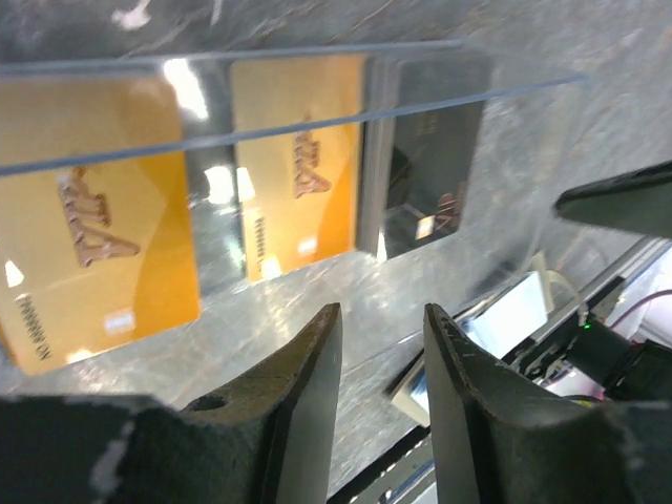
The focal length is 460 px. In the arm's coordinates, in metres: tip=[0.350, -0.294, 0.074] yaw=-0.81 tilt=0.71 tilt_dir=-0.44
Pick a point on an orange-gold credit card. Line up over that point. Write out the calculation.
Orange-gold credit card: at (298, 167)
Where the gripper would land: (289, 228)
Gap right in the picture ≈ 0.009 m
Gap up in the picture ≈ 0.025 m
Picture right, in the arm's axes = (cos(yaw), sin(yaw)) = (cos(-0.81), sin(-0.81)) = (0.689, -0.724)
Picture up, in the arm's axes = (-sin(yaw), cos(yaw)) = (0.724, 0.689)
Move = gap right × picture right + gap up × picture up = 0.009 × (0.689, -0.724) + 0.025 × (0.724, 0.689) = (0.024, 0.011) m
Goal = tip + move = (0.350, -0.294) + (0.024, 0.011) = (0.374, -0.283) m
Distance to move = √(0.024² + 0.011²) = 0.026 m
Lined up before the move (within 0.02 m)? 0.026 ≥ 0.02, so no
